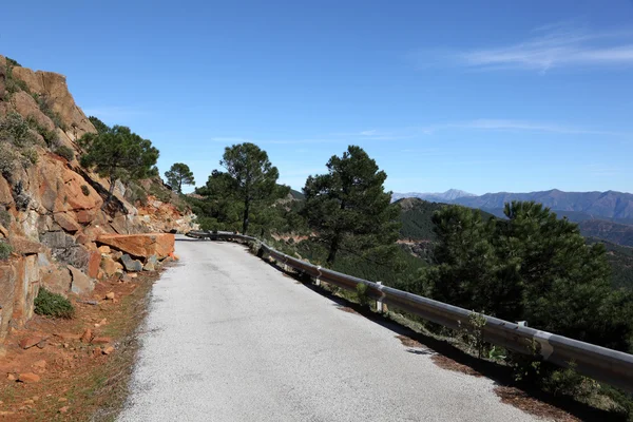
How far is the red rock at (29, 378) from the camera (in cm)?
587.9
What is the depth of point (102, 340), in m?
7.734
